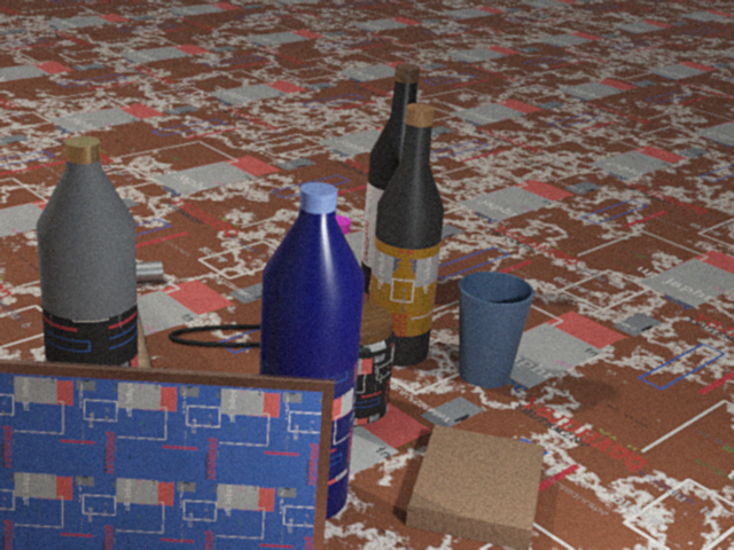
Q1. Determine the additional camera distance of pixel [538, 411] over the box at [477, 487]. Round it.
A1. 17 cm

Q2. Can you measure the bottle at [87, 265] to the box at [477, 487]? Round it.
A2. 41 cm

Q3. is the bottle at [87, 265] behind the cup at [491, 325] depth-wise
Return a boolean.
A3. false

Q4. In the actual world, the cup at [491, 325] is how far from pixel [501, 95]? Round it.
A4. 125 cm

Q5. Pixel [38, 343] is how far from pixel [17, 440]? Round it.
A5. 42 cm

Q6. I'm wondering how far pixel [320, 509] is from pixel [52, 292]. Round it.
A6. 33 cm

